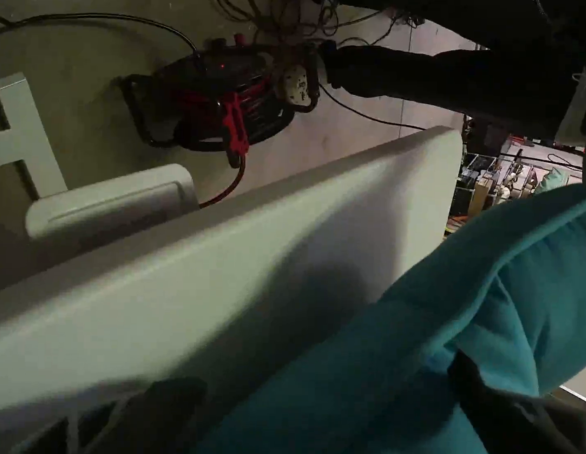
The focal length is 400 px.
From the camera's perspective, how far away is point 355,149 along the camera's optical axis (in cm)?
192.0

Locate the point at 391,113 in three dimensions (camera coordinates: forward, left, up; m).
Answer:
(2.122, -0.508, 0.609)

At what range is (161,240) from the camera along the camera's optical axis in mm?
122

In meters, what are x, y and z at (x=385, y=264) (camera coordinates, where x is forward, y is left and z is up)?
(0.271, -0.063, -0.024)

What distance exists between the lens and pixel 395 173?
0.248 meters

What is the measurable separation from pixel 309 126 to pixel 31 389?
152.8cm

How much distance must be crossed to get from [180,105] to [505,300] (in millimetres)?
906

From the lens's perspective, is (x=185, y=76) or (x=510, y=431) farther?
(x=185, y=76)

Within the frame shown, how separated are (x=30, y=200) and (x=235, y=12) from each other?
2.337 ft

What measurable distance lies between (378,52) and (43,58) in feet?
3.113

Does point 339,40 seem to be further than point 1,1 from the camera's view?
Yes

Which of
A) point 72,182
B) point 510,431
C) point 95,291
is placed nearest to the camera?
point 510,431

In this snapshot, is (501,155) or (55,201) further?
(501,155)

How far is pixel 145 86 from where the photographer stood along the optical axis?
0.925m

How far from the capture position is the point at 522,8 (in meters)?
0.874

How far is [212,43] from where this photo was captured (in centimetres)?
106.7

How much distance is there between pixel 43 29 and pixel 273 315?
2.716 ft

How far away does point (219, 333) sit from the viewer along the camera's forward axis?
143 millimetres

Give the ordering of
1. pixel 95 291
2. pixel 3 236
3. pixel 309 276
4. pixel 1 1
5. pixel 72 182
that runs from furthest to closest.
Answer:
pixel 72 182 > pixel 1 1 > pixel 3 236 > pixel 309 276 > pixel 95 291

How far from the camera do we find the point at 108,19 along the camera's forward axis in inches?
32.60

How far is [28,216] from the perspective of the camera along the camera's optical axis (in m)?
0.148

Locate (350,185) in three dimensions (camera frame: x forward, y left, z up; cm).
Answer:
(20.1, -2.8, 2.2)

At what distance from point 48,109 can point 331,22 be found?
1.055m
